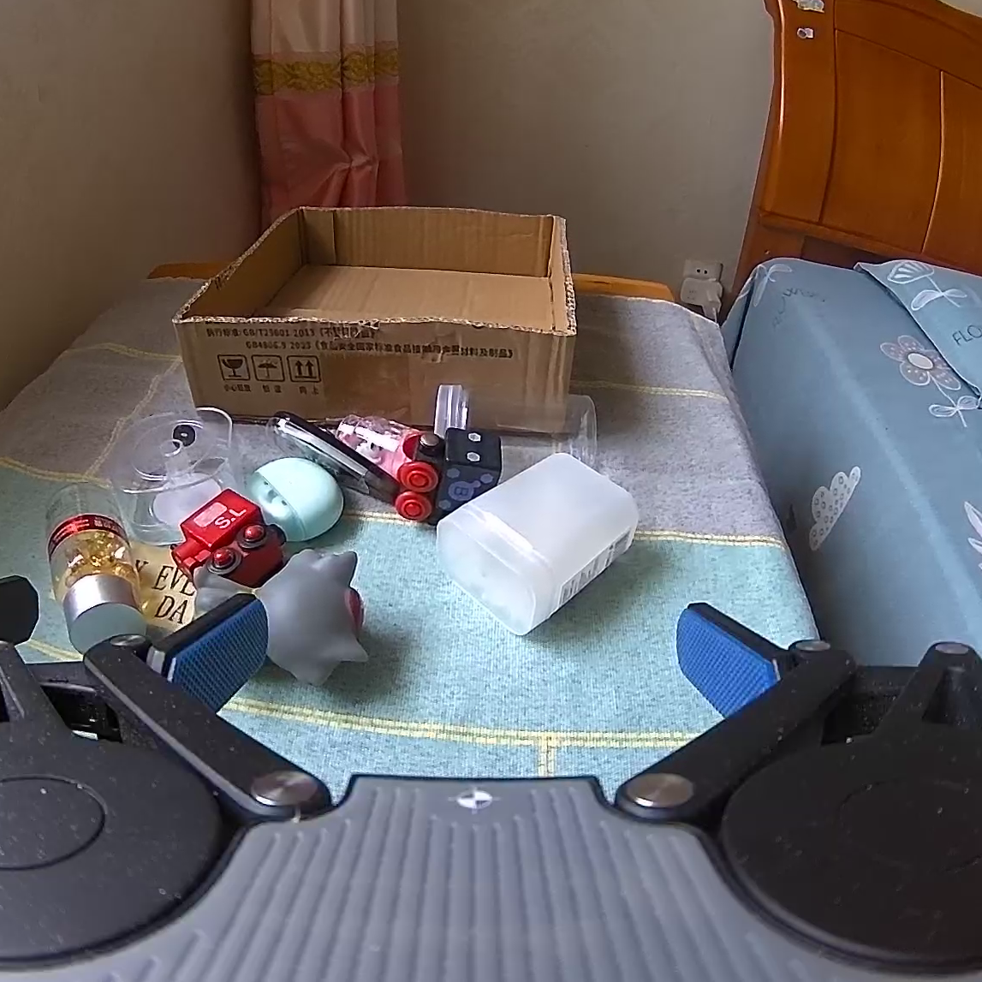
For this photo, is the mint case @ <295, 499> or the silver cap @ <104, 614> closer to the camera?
The silver cap, I think.
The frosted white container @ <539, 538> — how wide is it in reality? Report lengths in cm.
Something like 6.5 centimeters.
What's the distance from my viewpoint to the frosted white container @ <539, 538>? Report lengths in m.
It's 0.287 meters away.
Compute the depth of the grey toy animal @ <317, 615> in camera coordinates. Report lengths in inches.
I'd say 10.0 inches.
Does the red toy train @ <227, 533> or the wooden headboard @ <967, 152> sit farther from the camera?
The wooden headboard is further.
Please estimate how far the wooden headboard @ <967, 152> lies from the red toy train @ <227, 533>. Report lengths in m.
Just about 1.393 meters.
